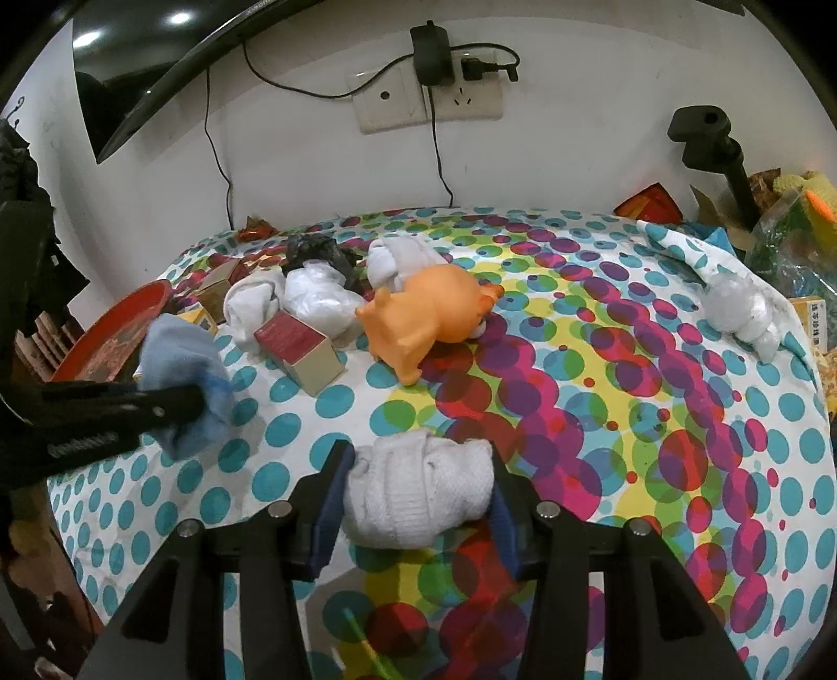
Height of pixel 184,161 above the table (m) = 0.189
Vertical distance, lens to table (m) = 0.139
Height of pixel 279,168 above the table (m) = 0.100
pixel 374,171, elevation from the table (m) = 0.061
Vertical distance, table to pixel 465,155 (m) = 0.068
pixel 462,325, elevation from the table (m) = 0.023
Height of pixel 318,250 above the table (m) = 0.041
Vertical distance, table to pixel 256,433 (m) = 0.000
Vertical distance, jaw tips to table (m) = 0.022
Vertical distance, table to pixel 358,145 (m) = 0.101
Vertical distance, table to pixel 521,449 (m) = 0.000
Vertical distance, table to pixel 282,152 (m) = 0.123
